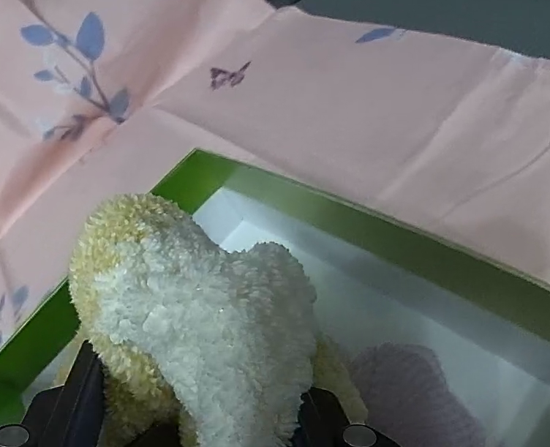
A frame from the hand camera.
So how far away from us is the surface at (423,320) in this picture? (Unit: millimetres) 222 mm
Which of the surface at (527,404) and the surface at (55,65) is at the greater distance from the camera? The surface at (55,65)
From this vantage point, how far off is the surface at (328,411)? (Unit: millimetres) 93 mm
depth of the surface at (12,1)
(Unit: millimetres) 459 mm
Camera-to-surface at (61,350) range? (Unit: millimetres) 257 mm
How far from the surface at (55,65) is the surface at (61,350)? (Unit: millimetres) 382 mm
